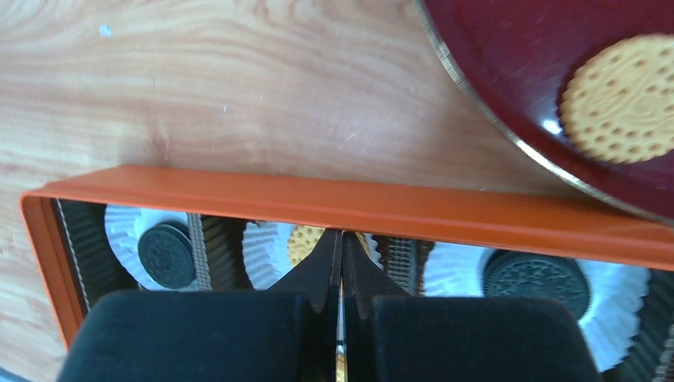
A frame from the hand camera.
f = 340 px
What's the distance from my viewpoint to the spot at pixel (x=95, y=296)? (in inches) 8.9 in
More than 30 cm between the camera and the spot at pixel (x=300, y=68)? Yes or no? no
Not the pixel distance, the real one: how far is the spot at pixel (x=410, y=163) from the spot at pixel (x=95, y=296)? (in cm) 22.1 cm
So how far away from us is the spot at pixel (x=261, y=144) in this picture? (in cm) 20.1 cm
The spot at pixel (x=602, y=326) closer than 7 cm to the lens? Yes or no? no
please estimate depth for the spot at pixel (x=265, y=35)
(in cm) 18.2 cm
